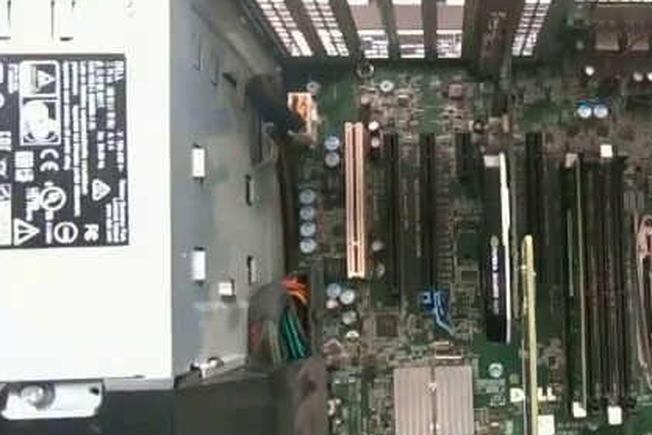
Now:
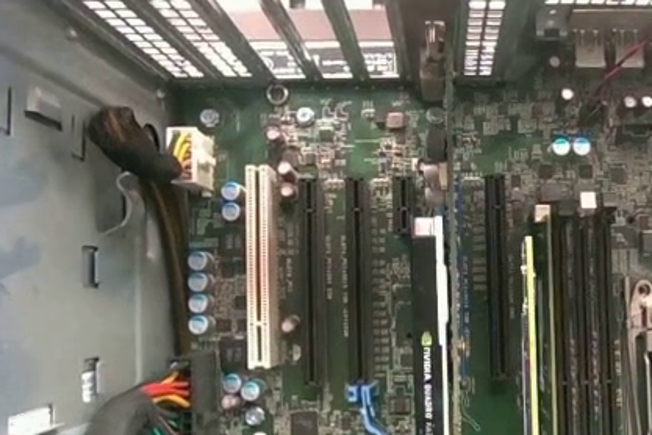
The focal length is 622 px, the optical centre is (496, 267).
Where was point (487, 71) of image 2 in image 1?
[529, 52]
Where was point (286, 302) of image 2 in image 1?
[373, 230]
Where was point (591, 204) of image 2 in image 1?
[609, 154]
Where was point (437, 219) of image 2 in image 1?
[500, 156]
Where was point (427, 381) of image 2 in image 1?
[495, 270]
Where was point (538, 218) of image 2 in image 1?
[568, 164]
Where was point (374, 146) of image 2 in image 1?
[440, 110]
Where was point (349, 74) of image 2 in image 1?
[422, 55]
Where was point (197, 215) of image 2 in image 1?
[304, 162]
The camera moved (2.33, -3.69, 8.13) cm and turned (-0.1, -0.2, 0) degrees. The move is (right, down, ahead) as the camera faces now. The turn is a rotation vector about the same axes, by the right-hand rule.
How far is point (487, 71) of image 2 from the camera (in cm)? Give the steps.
Same point in image 1: (529, 52)
Lens distortion: small
With the camera's turn undone = (529, 52) rotated by (0.1, 0.2, 0) degrees = (531, 51)
Shift in x = 531 - 487 = 44 px
Pixels from centre = 531 - 496 = 35 px
Depth = (focal length * move right - pixels from centre * move ahead) / shift = (622 * 2.33 - 35 * 8.13) / 44 = (1449.26 - 284.55) / 44 = 1164.71 / 44 = 26.5 cm
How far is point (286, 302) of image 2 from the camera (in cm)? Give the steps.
Same point in image 1: (373, 230)
Lens distortion: small
With the camera's turn undone = (373, 230) rotated by (0.1, 0.2, 0) degrees = (375, 229)
Shift in x = 375 - 286 = 89 px
Pixels from centre = 375 - 496 = -121 px
Depth = (focal length * move right - pixels from centre * move ahead) / shift = (622 * 2.33 - (-121) * 8.13) / 89 = (1449.26 - (-983.73)) / 89 = 2432.99 / 89 = 27.3 cm
